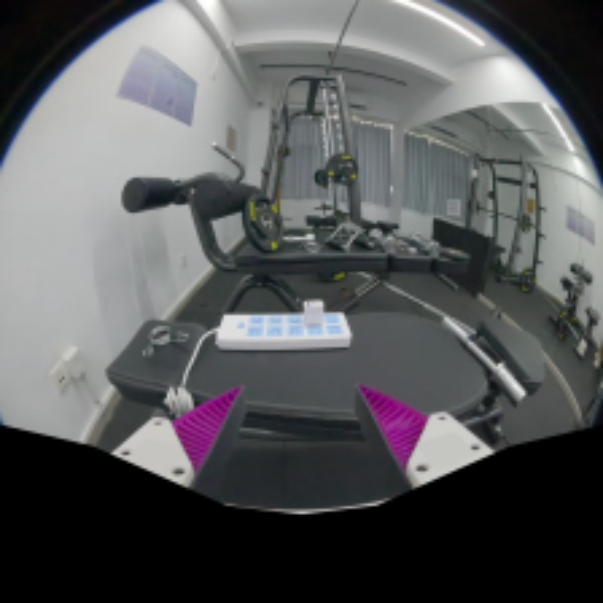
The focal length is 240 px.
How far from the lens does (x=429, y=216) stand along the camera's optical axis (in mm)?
4489

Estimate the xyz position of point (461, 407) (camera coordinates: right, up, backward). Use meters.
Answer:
(0.305, -0.205, -0.335)

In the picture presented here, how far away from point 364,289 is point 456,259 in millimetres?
505

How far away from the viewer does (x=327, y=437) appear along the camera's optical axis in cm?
36.6

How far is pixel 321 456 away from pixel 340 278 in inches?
71.24

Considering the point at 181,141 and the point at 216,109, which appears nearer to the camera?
the point at 181,141

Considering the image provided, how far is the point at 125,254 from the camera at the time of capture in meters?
0.930

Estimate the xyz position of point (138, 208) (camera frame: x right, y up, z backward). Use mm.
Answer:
(-585, 330, -642)

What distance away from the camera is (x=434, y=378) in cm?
41.8

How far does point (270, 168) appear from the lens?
1961 mm

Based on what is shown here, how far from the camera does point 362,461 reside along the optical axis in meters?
0.707

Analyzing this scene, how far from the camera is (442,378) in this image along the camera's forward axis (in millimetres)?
415

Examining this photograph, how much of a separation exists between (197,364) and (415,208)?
5254mm

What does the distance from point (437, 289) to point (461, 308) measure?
436 millimetres

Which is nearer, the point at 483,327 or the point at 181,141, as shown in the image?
the point at 483,327

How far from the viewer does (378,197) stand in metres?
4.334

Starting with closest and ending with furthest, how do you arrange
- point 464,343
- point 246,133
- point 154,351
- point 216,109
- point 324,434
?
point 324,434 → point 154,351 → point 464,343 → point 216,109 → point 246,133

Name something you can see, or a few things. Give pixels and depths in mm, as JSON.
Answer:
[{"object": "dark bench", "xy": [162, 378], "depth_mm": 391}]
